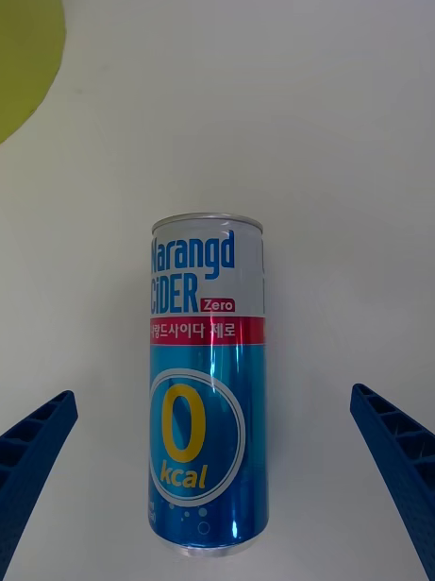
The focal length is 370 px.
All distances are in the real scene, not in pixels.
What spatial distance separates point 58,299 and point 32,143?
0.104 m

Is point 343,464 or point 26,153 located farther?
point 26,153

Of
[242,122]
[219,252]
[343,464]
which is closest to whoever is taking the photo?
[219,252]

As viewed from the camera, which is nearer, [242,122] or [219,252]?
[219,252]

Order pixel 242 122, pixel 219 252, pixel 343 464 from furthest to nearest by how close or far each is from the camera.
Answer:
pixel 242 122 > pixel 343 464 > pixel 219 252

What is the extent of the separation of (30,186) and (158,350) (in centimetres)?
15.1

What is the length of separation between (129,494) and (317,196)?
18.4cm

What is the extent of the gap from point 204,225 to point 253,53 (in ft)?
0.419

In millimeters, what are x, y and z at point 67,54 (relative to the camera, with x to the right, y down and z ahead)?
(-97, -153, 239)

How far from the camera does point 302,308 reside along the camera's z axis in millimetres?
188

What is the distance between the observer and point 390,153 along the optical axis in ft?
0.614

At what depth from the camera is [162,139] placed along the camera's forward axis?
0.217 metres

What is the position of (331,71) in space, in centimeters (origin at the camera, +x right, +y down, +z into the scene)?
(6.2, -11.9, 20.0)

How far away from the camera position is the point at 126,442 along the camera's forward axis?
0.647ft

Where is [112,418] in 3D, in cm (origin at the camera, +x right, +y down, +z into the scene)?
(-5.7, 7.0, 20.1)

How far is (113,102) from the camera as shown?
0.745ft

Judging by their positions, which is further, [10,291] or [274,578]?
[10,291]

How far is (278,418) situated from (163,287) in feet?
0.290

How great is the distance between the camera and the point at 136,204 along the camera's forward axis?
0.215 meters

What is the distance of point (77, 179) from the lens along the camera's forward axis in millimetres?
225

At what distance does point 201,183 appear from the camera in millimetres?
208

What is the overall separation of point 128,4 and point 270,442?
275 mm

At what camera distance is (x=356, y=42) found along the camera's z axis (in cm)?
19.9
